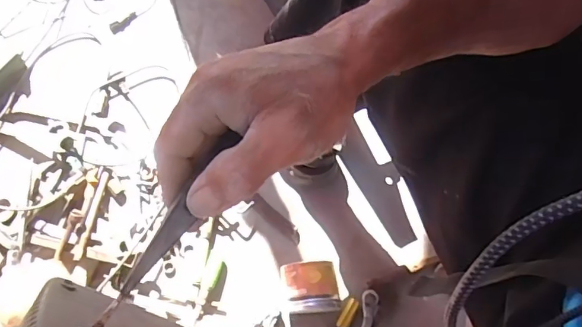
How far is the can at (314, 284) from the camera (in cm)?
69.5
